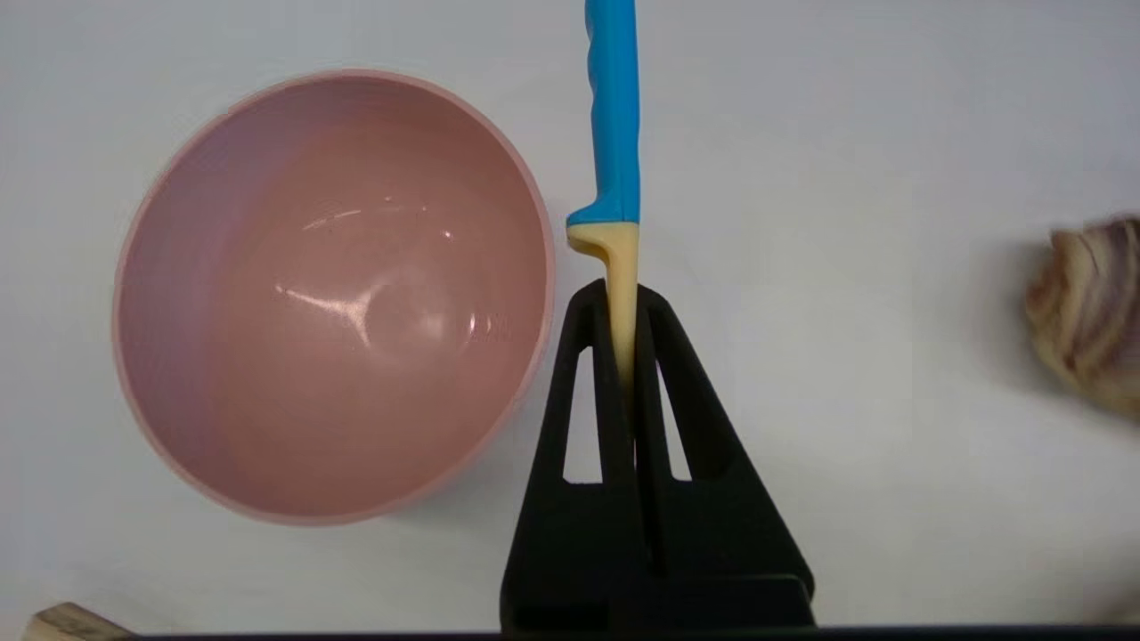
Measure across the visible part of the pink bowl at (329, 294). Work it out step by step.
True size: about 14.9 cm
Edge pixels: (194, 484), (471, 110)
Apparent size = sqrt((471 - 194)^2 + (484 - 110)^2) = 465 px
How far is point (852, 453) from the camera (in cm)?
23.2
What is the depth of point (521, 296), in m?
0.220
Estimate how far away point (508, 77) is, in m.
0.276
